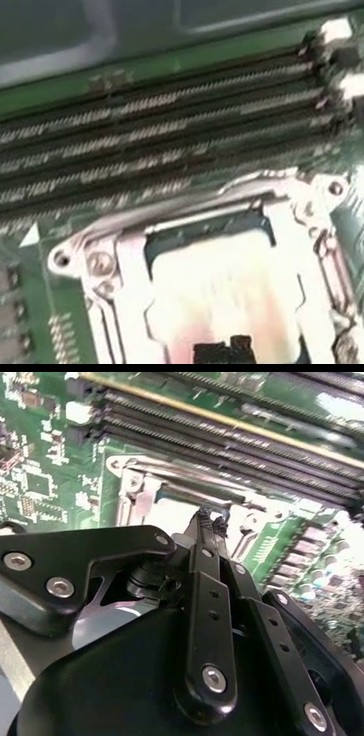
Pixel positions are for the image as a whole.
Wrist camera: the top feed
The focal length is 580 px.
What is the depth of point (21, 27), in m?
0.17
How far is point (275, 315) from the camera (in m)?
0.18
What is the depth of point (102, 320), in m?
0.18
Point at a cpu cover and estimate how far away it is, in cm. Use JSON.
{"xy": [334, 283], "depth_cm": 18.4}
